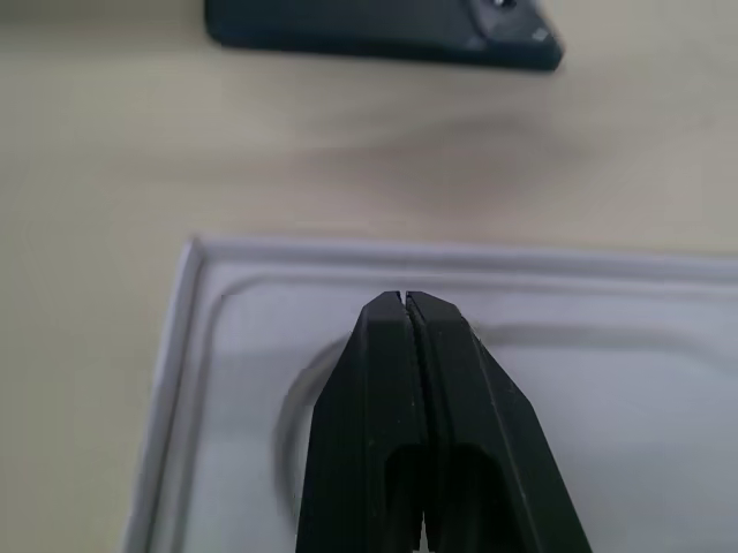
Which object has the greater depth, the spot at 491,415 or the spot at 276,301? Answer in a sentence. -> Between the spot at 491,415 and the spot at 276,301, the one lying at greater depth is the spot at 276,301.
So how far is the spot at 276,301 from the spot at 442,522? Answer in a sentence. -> As the crow flies, the spot at 276,301 to the spot at 442,522 is 6.5 centimetres.
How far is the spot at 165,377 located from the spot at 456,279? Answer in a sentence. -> A string stretched from the spot at 165,377 to the spot at 456,279 would measure 7.4 centimetres.
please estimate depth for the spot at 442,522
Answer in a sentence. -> Relative to the camera, the spot at 442,522 sits at a depth of 6.2 centimetres.
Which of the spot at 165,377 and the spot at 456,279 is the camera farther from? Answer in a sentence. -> Looking at the spot at 165,377 and the spot at 456,279, the one further back is the spot at 456,279.
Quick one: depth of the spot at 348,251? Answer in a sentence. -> The spot at 348,251 has a depth from the camera of 12.6 centimetres.
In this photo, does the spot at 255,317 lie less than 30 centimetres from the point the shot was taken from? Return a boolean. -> true
